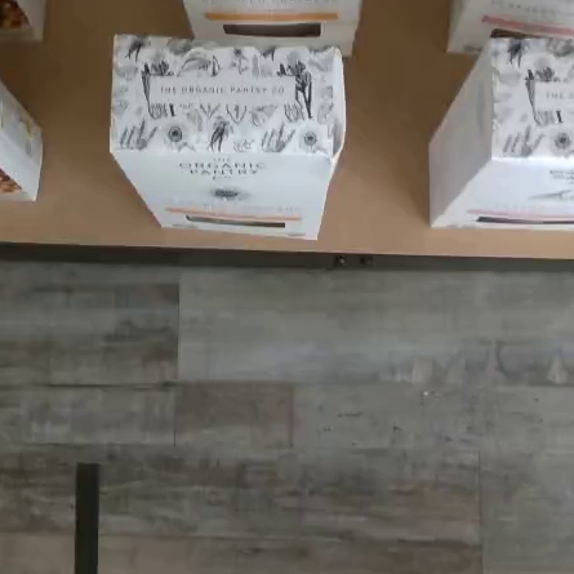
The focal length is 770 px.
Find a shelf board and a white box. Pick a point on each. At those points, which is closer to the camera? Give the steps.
Shelf board: pixel (75, 213), depth ≈ 59.5 cm
White box: pixel (228, 133), depth ≈ 40.7 cm
Depths: 40.7 < 59.5
Closer to the camera: white box
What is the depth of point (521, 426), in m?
0.631
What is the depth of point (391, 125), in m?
0.596
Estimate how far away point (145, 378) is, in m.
0.650
